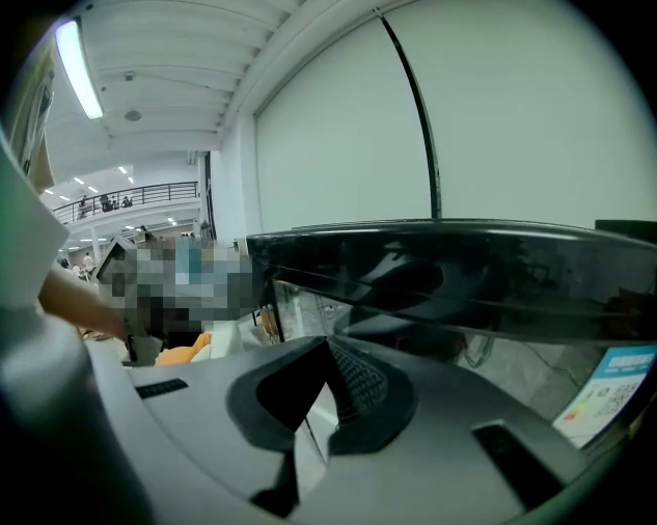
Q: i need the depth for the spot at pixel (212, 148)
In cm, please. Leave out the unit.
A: 198.8
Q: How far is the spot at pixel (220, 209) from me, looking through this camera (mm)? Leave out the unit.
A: 2414
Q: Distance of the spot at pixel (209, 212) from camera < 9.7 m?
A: yes
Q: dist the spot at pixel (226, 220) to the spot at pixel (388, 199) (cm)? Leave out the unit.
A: 244.7
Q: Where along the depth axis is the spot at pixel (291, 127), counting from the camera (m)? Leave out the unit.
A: 1.066
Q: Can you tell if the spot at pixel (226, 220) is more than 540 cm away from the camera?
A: no
